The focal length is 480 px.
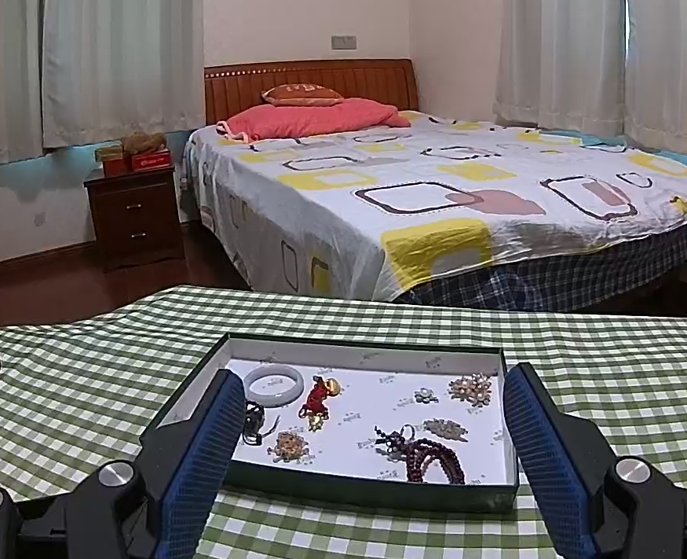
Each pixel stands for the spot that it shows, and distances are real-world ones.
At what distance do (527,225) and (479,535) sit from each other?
67.1 centimetres

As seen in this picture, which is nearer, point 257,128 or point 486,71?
point 257,128

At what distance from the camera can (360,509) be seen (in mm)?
362

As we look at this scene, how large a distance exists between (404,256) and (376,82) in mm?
2408

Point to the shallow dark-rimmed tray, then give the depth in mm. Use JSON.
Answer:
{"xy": [369, 495], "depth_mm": 356}

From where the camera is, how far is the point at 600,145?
1.733 meters

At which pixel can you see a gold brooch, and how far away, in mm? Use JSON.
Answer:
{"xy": [471, 387], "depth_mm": 487}

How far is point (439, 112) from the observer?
2830 mm

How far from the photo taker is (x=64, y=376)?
546 millimetres

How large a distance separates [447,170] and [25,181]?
2235 mm

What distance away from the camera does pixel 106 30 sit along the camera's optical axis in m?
2.046

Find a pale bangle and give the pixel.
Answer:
(272, 383)

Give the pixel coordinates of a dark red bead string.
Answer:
(432, 456)

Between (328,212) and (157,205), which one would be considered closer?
(328,212)

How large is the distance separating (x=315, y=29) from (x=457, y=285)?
240.0 cm

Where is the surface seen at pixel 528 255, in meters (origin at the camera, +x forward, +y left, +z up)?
(0.873, -0.352, 0.043)

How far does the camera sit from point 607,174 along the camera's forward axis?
1.251 meters

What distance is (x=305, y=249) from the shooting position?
40.30 inches

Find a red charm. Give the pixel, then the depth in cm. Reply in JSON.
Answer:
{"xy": [318, 399], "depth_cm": 49.7}

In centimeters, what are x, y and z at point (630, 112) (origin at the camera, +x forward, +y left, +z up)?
(158.6, -113.5, 65.4)

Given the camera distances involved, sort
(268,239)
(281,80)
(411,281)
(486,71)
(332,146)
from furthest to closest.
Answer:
(281,80) → (486,71) → (332,146) → (268,239) → (411,281)

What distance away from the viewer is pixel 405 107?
2.969 m
